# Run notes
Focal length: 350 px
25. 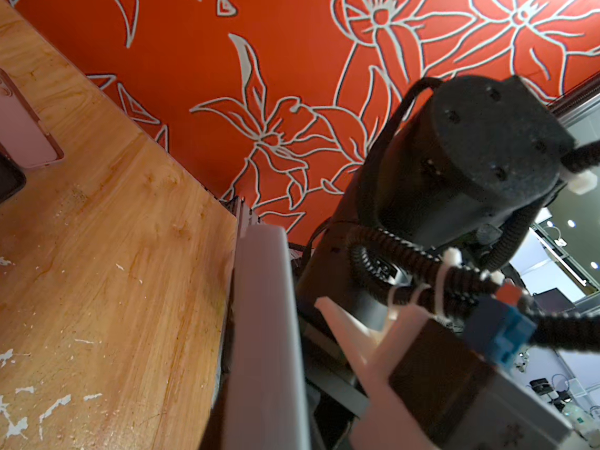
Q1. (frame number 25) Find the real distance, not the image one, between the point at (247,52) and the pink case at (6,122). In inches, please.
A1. 16.5 inches.

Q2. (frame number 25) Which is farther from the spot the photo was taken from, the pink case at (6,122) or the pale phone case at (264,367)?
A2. The pink case.

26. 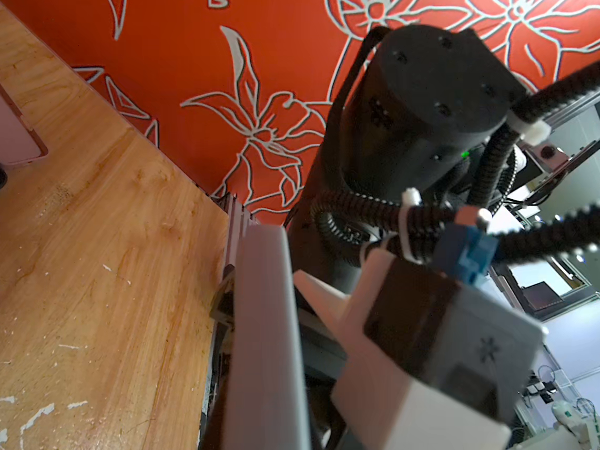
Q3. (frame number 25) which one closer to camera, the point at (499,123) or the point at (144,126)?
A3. The point at (499,123).

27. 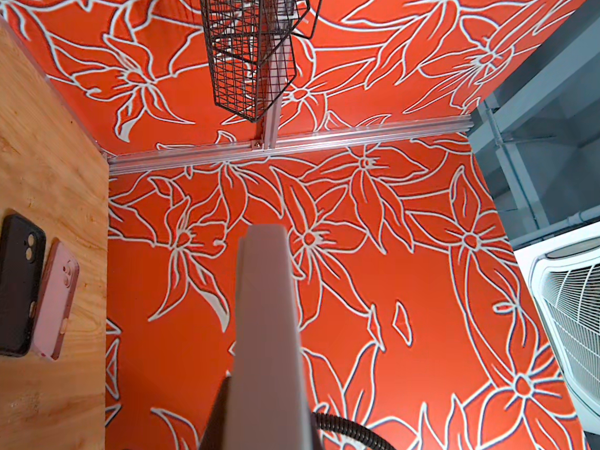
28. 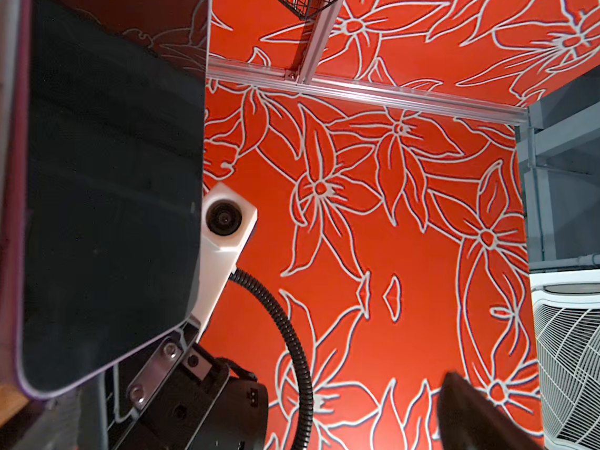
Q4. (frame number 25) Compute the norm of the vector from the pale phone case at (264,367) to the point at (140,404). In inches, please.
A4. 15.1 inches.

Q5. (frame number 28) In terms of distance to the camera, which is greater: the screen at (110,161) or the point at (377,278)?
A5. The point at (377,278).

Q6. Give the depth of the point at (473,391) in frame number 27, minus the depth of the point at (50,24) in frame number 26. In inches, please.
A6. 10.3 inches.

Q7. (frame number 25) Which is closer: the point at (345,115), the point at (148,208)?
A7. The point at (148,208).

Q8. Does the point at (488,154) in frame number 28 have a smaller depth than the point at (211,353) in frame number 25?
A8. Nope.

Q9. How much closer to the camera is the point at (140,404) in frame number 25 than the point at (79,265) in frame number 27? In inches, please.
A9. 6.9 inches.

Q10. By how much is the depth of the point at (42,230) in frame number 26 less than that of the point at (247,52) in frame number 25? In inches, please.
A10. 11.1 inches.

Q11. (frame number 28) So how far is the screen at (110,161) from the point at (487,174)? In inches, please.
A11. 37.5 inches.

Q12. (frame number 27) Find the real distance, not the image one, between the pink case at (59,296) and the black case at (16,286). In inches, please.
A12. 4.3 inches.

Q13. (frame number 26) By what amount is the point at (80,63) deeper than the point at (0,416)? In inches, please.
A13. 13.6 inches.

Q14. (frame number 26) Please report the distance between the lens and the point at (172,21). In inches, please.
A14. 23.3 inches.

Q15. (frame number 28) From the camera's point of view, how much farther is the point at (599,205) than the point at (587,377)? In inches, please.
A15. 32.7 inches.

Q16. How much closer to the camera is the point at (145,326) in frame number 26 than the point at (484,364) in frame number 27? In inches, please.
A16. 16.4 inches.

